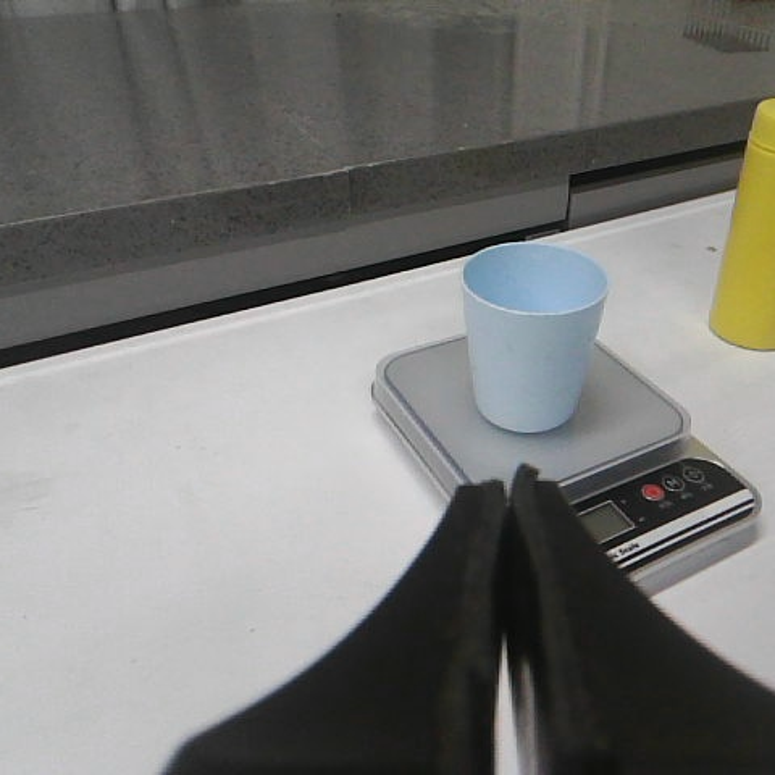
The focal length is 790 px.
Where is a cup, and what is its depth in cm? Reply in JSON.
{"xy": [533, 294], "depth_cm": 44.5}
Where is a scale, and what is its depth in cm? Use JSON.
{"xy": [653, 493], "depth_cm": 41.6}
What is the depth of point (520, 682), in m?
0.097
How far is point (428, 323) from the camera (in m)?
0.590
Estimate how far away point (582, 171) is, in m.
0.711
